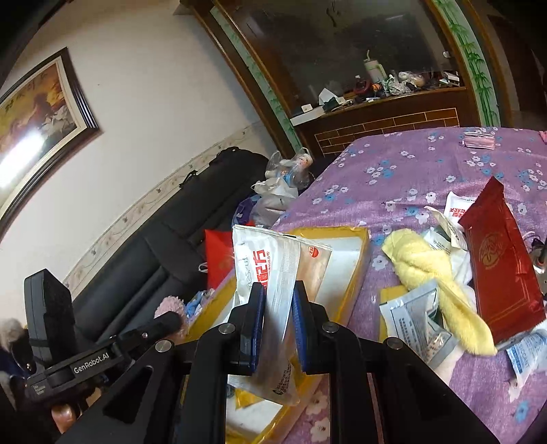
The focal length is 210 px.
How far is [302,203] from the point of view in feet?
1.547

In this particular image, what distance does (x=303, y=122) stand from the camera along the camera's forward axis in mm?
1284

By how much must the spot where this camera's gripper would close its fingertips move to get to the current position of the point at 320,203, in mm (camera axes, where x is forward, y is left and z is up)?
(310, -91, 104)

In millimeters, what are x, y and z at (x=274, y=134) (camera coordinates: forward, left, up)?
(1567, 16, 812)

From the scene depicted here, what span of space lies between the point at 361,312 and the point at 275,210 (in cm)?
88.0

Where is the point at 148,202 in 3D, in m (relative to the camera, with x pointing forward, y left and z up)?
(1.174, 0.825, 0.209)

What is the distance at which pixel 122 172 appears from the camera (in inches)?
41.07

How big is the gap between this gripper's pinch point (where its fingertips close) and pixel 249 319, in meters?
0.047

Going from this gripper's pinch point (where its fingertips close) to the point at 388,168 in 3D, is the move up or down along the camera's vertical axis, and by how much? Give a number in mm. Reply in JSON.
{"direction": "up", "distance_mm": 193}

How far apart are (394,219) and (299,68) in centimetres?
151.1

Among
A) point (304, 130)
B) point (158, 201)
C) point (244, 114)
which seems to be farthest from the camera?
point (244, 114)

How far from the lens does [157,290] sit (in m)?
0.957

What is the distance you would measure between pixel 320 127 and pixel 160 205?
3.892 ft

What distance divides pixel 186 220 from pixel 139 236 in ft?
0.952

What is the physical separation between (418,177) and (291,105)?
1294 millimetres

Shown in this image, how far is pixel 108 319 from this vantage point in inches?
31.20

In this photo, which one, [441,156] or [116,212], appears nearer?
[441,156]

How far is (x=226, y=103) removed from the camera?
1518mm

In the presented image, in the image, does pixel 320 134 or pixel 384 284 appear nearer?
pixel 384 284

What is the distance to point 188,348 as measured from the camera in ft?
0.225

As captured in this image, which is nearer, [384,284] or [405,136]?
[384,284]

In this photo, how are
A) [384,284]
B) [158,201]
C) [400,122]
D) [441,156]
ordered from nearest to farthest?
1. [384,284]
2. [441,156]
3. [400,122]
4. [158,201]

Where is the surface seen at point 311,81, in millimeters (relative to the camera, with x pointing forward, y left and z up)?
(1221, -251, 1109)

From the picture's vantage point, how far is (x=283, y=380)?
0.323ft

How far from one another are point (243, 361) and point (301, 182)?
1233mm

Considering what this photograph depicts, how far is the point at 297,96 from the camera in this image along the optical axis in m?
1.358

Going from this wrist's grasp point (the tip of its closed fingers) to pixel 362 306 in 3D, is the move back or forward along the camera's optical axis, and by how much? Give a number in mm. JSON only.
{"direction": "forward", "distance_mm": 87}
